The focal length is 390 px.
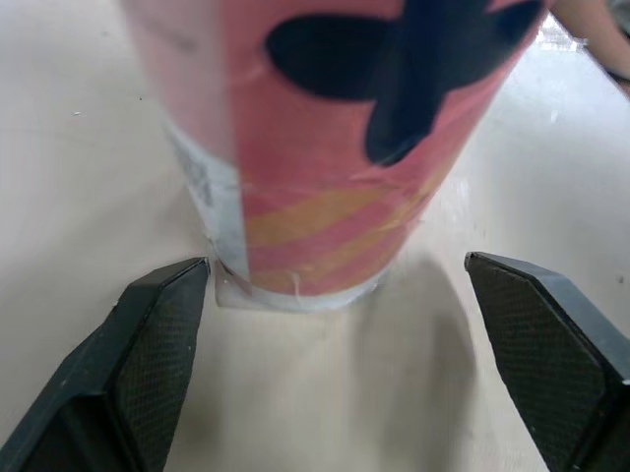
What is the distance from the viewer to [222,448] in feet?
0.273

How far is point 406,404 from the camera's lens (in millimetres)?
92

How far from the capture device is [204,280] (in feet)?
0.311

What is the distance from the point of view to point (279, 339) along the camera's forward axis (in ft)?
0.321

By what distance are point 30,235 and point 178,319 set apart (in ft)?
0.196

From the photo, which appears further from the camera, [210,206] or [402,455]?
[402,455]

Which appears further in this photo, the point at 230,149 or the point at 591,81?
the point at 591,81

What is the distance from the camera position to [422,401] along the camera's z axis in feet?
0.305

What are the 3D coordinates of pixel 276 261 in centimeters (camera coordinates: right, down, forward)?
(-0.8, 0.5, 7.3)

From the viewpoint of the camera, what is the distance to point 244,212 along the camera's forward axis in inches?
2.46

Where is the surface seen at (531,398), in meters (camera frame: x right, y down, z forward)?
(0.041, 0.031, 0.073)

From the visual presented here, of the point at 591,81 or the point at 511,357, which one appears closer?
the point at 511,357

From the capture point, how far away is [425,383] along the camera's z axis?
0.312ft

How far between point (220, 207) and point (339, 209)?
1.9cm

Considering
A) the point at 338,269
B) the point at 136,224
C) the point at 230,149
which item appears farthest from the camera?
the point at 136,224

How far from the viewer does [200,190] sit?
0.061m

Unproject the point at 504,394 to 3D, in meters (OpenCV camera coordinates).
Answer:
(0.046, 0.039, 0.095)

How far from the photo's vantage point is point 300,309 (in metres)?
0.098

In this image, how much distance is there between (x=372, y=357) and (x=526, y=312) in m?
0.039

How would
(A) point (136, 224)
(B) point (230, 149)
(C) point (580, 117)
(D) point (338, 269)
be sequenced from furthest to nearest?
(C) point (580, 117), (A) point (136, 224), (D) point (338, 269), (B) point (230, 149)

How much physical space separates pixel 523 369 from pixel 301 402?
0.049 metres

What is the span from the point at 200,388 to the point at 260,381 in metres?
0.014

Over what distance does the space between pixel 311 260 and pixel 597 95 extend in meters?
0.175
